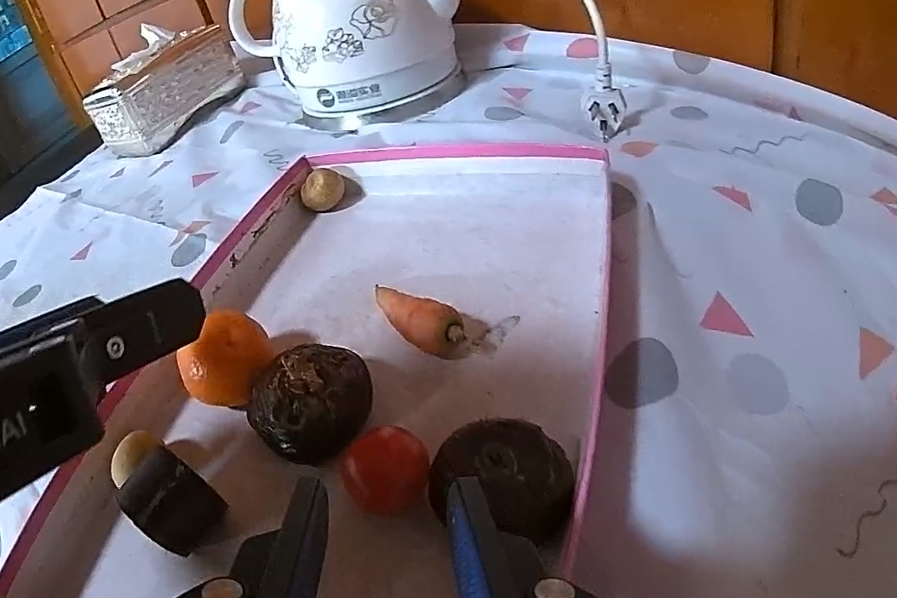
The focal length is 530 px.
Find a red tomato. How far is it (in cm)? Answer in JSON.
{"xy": [386, 468], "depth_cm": 15.9}
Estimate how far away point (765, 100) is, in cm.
29.3
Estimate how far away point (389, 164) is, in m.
0.30
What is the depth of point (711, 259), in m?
0.22
